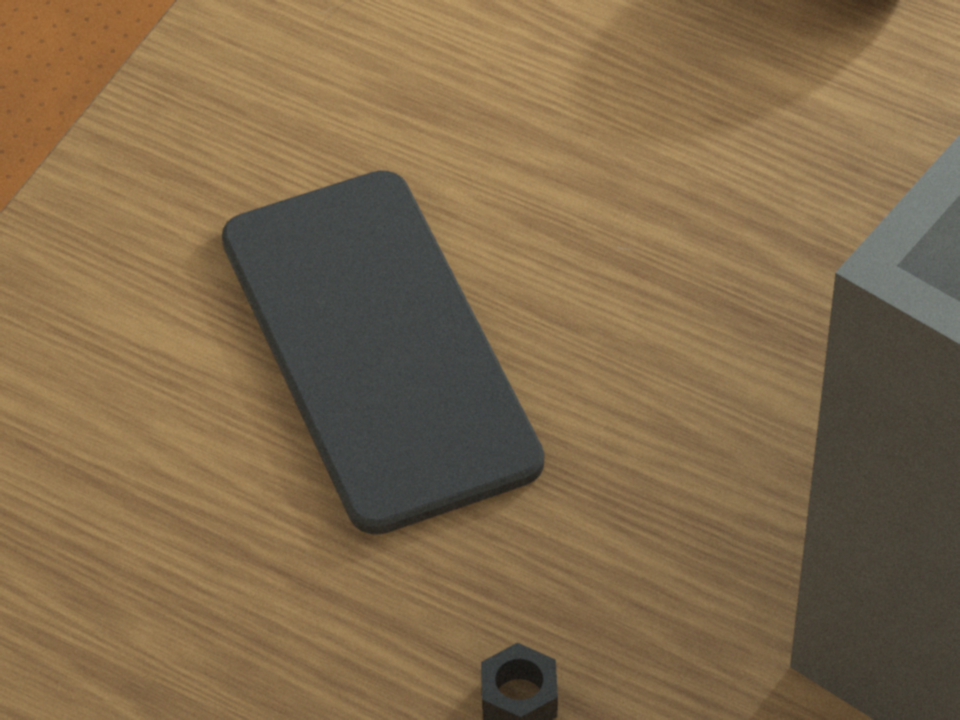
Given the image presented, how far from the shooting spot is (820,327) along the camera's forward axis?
127.0cm

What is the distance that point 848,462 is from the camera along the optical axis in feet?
3.514

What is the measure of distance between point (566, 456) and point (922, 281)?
0.259m

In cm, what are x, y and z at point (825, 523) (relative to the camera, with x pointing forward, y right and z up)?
(110.4, 11.1, -5.3)

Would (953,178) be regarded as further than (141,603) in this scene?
No

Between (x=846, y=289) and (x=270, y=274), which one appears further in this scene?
(x=270, y=274)

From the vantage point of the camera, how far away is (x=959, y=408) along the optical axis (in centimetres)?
101.2

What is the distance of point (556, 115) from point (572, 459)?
163 mm

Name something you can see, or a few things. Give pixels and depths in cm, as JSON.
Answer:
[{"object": "nut", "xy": [522, 669], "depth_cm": 117.6}]

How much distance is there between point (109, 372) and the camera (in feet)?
4.140

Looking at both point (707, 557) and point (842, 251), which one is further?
point (842, 251)

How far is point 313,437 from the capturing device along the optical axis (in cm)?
123.7

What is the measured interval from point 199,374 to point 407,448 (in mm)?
87

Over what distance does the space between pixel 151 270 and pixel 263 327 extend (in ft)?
0.180

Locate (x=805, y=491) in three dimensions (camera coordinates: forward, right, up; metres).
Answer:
(1.227, 0.116, -0.047)

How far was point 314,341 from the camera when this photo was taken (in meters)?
1.259

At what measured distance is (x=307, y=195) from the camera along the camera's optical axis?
4.266ft

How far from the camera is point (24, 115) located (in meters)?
2.435
